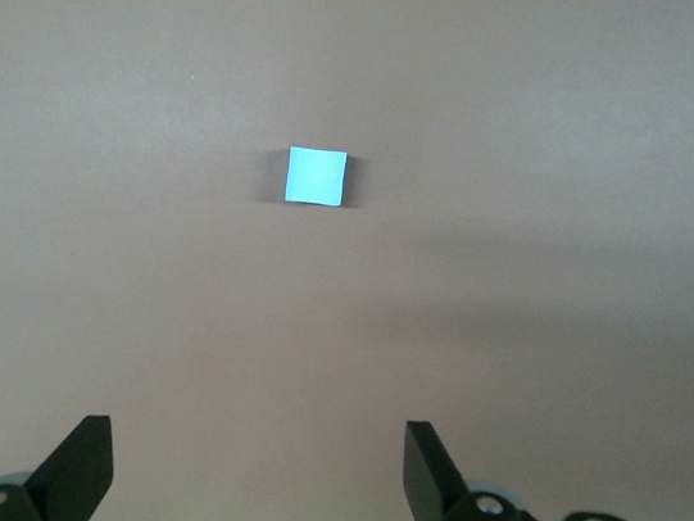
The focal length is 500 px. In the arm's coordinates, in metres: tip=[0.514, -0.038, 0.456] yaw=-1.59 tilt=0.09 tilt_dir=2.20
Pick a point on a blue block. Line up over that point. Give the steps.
Blue block: pixel (316, 175)
Spot straight below the gripper: (308, 258)
Offset right in the picture ≈ 0.011 m
Offset up in the picture ≈ 0.098 m
Picture right, in the arm's axes = (cos(yaw), sin(yaw)) = (cos(-1.59), sin(-1.59)) = (-0.019, -1.000)
Picture up, in the arm's axes = (-sin(yaw), cos(yaw)) = (1.000, -0.019)
Move = offset right × picture right + offset up × picture up = 0.011 × (-0.019, -1.000) + 0.098 × (1.000, -0.019) = (0.098, -0.013) m
Goal = tip + move = (0.514, -0.038) + (0.098, -0.013) = (0.612, -0.051) m
Distance to move = √(0.098² + (-0.013)²) = 0.099 m
Lined up to begin with (within 0.02 m)? 0.099 ≥ 0.02, so no
